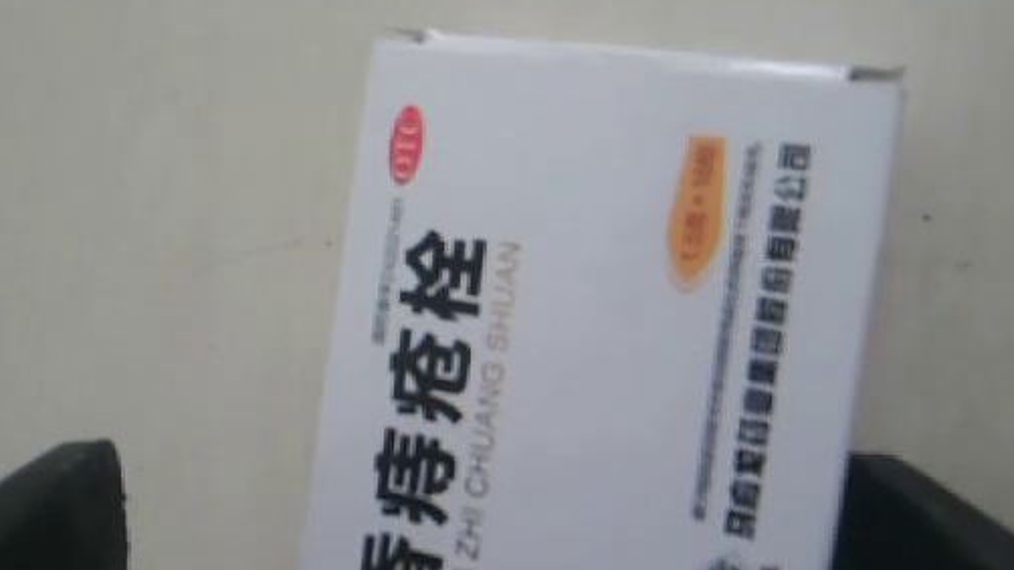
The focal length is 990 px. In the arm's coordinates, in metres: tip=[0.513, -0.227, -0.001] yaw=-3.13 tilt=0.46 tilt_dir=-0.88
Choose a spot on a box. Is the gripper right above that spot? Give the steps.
Box: pixel (611, 249)
Going straight down, the gripper lands at: (493, 519)
Error right in the image ≈ 0.014 m
Error up in the image ≈ 0.032 m
Image right, in the arm's axes = (cos(yaw), sin(yaw)) = (cos(-3.13), sin(-3.13)) = (-1.000, -0.012)
Image up, in the arm's axes = (-sin(yaw), cos(yaw)) = (0.012, -1.000)
Move = error right × image right + error up × image up = 0.014 × (-1.000, -0.012) + 0.032 × (0.012, -1.000) = (-0.014, -0.032) m
New position = tip + move = (0.513, -0.227) + (-0.014, -0.032) = (0.499, -0.259) m
Length of the move = √((-0.014)² + (-0.032)²) = 0.035 m
Lined up (within 0.02 m)? 0.035 ≥ 0.02, so no
